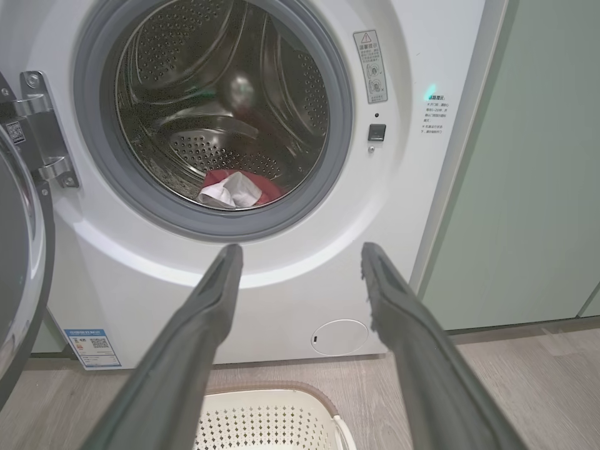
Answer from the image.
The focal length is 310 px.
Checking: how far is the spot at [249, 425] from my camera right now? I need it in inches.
Approx. 19.1 in

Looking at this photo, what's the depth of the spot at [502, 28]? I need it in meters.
Approx. 0.330 m

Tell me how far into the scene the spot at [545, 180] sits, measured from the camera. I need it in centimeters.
Approx. 45.0 cm

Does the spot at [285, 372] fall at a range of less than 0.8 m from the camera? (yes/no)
Yes

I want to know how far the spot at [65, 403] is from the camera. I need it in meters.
Approx. 0.584 m

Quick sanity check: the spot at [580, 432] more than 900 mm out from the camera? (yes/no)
No

